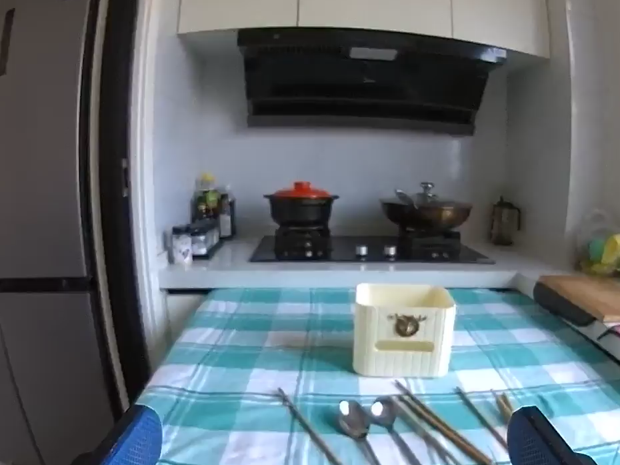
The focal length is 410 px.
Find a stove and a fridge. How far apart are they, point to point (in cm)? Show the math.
Stove: at (293, 246), depth ≈ 131.6 cm
Fridge: at (4, 216), depth ≈ 93.7 cm
Difference in the image plane ≈ 87.0 cm
Depth difference = 131.6 − 93.7 = 37.9 cm
Total distance = √(difference in the image plane² + depth difference²) = √(87.0² + 37.9²) = 94.9 cm
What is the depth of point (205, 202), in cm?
143.0
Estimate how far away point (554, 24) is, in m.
1.067
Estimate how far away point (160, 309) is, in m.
1.084
